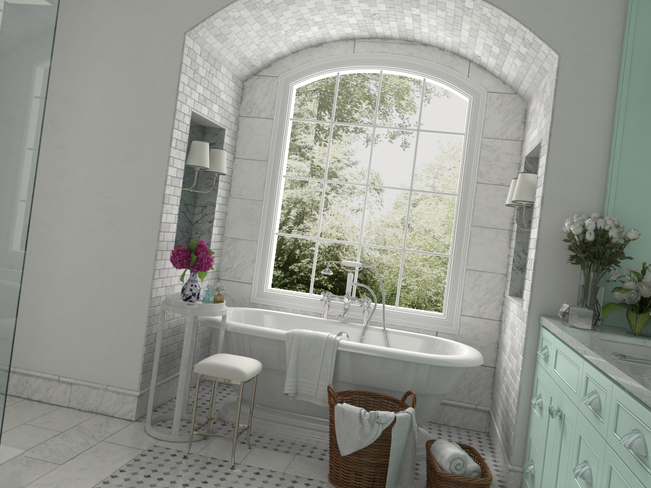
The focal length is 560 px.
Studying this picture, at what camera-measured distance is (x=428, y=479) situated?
132 inches

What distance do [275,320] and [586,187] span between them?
259 cm

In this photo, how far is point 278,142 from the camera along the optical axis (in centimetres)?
507

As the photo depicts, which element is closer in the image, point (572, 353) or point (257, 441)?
point (572, 353)

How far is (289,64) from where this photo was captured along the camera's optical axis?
5080 mm

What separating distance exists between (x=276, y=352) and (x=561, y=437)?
1941 millimetres

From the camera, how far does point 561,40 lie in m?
3.48

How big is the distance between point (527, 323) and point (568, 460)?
1100 millimetres

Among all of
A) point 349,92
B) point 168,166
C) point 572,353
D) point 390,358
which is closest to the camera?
point 572,353

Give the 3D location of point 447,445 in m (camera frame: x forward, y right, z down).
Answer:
(3.28, 0.71, 1.31)

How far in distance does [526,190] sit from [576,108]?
0.62 metres

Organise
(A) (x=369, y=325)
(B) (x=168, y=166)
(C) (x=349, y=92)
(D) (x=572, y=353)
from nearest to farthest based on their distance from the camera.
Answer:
(D) (x=572, y=353) < (B) (x=168, y=166) < (A) (x=369, y=325) < (C) (x=349, y=92)

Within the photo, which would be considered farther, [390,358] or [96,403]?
[96,403]

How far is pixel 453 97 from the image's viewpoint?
981 cm

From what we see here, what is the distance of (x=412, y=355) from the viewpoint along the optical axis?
12.1 feet

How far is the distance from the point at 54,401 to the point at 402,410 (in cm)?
249

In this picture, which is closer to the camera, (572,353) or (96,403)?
(572,353)

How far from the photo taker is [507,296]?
447 cm

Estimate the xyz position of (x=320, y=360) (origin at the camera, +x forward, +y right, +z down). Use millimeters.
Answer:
(3746, -32, 933)

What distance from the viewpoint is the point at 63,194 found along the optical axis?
13.5 ft

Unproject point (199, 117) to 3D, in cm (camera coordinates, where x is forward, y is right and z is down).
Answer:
(446, -100, -81)

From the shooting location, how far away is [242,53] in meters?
4.67

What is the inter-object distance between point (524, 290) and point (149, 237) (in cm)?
257
